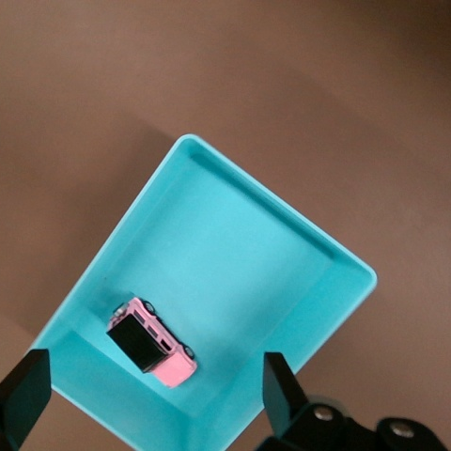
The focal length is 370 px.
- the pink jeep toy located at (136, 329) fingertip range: 11 inches
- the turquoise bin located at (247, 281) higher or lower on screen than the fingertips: higher
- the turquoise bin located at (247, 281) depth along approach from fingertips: 12 inches
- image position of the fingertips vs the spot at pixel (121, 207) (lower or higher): lower
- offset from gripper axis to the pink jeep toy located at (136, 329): 2 inches to the left, 4 inches down
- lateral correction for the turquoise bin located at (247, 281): right
